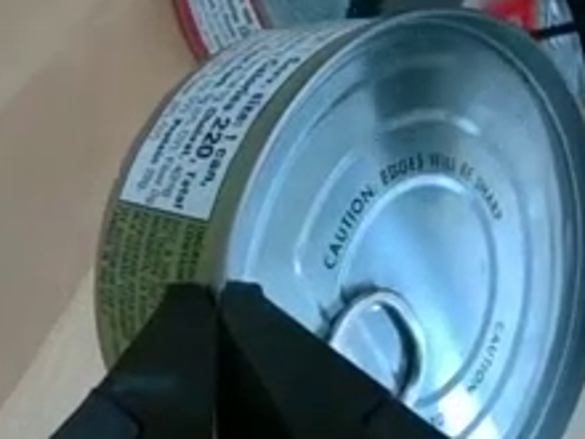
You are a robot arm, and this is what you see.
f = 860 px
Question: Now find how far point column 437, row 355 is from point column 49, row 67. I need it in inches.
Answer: 5.3 inches

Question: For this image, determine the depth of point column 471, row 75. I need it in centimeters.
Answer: 14.0 centimeters

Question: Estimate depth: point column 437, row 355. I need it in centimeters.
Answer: 14.1 centimeters

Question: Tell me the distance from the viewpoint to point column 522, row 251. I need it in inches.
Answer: 6.1 inches

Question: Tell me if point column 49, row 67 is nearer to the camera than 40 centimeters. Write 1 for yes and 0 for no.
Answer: 1

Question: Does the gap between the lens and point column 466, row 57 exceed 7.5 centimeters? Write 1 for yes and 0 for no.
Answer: 1

